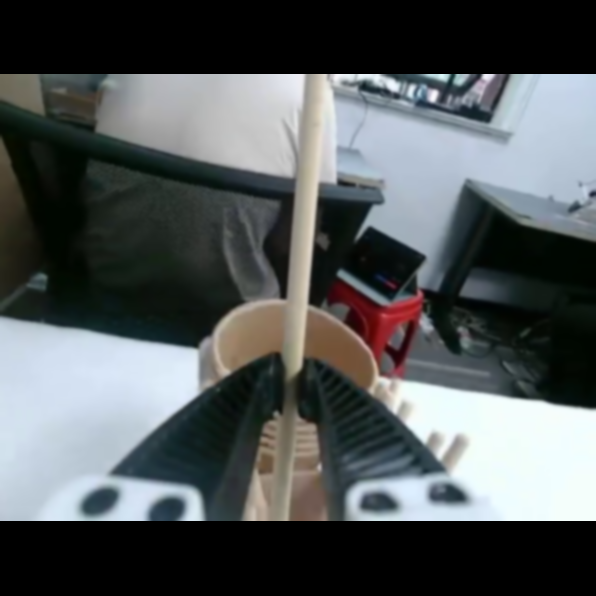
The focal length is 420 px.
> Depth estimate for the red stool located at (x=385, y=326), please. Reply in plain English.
The depth of the red stool located at (x=385, y=326) is 131.0cm.
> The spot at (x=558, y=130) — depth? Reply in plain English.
The camera is separated from the spot at (x=558, y=130) by 189.5cm.
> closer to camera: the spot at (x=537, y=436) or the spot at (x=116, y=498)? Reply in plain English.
Between the spot at (x=116, y=498) and the spot at (x=537, y=436), the nearer to the camera turns out to be the spot at (x=116, y=498).
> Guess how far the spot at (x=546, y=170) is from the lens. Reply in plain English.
In camera coordinates, the spot at (x=546, y=170) has a depth of 196.6cm.
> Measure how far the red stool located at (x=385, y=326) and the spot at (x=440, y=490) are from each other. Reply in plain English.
The 3D distance between the red stool located at (x=385, y=326) and the spot at (x=440, y=490) comes to 126.1cm.
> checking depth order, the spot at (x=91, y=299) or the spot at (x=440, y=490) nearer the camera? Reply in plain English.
The spot at (x=91, y=299) and the spot at (x=440, y=490) differ in depth, and the closer of them is the spot at (x=440, y=490).
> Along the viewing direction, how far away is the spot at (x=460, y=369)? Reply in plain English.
The estimated depth of the spot at (x=460, y=369) from the camera is 173.1cm.
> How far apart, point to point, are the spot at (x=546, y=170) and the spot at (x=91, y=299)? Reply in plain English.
The spot at (x=546, y=170) and the spot at (x=91, y=299) sit about 205.9cm from each other.
